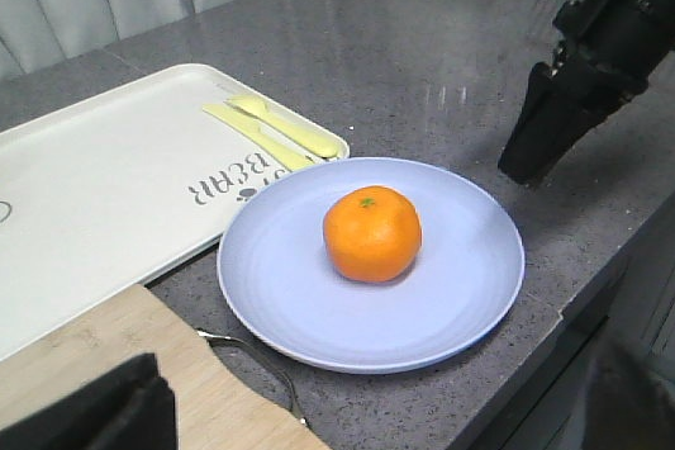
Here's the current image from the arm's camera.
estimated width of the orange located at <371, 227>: 71 millimetres
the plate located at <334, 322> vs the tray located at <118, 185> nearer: the plate
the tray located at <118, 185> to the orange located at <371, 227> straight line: 261 millimetres
